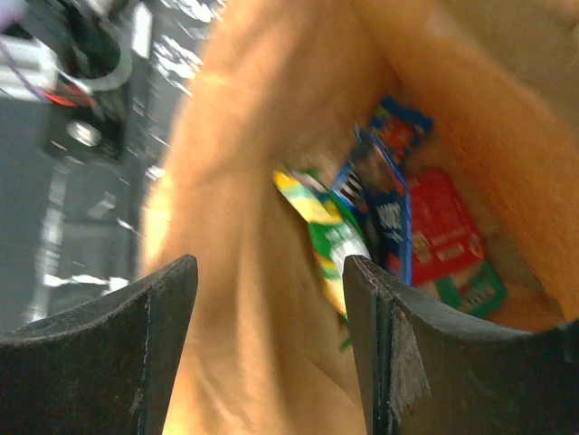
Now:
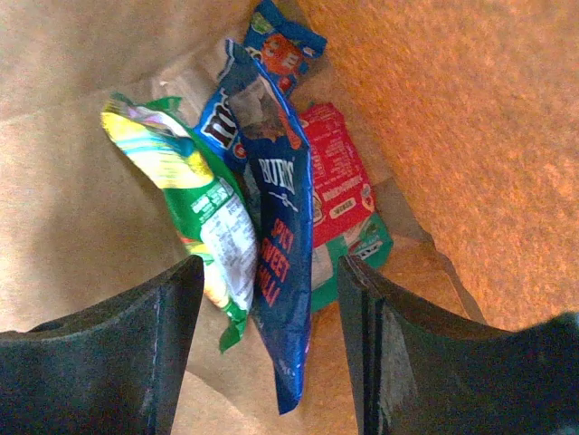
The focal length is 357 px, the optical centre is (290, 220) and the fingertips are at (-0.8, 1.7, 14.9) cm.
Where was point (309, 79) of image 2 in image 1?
[422, 149]
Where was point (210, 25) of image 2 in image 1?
[344, 118]
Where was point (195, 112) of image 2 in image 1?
[331, 179]
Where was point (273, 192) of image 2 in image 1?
[387, 233]
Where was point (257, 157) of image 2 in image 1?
[374, 205]
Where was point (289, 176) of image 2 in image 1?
[396, 215]
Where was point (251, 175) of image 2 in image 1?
[372, 225]
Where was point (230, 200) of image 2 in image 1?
[354, 238]
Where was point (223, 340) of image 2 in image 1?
[341, 343]
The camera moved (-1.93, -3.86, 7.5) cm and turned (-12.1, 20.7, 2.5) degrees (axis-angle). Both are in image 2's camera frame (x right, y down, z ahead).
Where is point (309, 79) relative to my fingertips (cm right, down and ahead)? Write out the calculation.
Same point in image 1: (422, 149)
Lens distortion: small
Corrected for the turn = (422, 149) rotated by (12.1, -20.7, -2.5) degrees = (286, 70)
Shift in x = 286 − 309 = -23 px
Pixels from centre = 286 − 290 = -4 px
Depth = (focal length × move right − pixels from centre × move ahead) / shift = (357 × (-1.93) − (-4) × 7.5) / (-23) = (-689.01 − (-30)) / (-23) = -659.01 / (-23) = 28.7 cm
Right of the camera = (x − centre x) × depth / focal length = (309 − 290) × 28.7 / 357 = 1.5 cm
Down from the camera = (y − centre y) × depth / focal length = (79 − 220) × 28.7 / 357 = -11.3 cm
Offset = (right, down, depth) − fingertips = (1.5, -11.3, 28.7) − (-0.8, 1.7, 14.9) = (2.3, -13.0, 13.8) cm
Between the fingers? no
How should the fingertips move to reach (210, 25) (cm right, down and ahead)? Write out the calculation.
Same point in image 1: (344, 118)
Lens distortion: small
Corrected for the turn = (344, 118) rotated by (12.1, -20.7, -2.5) degrees = (205, 27)
Shift in x = 205 − 210 = -5 px, too small to triangulate
Depth ≈ 24.1 cm
Right of the camera ≈ -5.5 cm
Down from the camera ≈ -13.3 cm
Offset = (right, down, depth) − fingertips = (-5.5, -13.3, 24.1) − (-0.8, 1.7, 14.9) = (-4.7, -15.0, 9.2) cm
Between the fingers? no
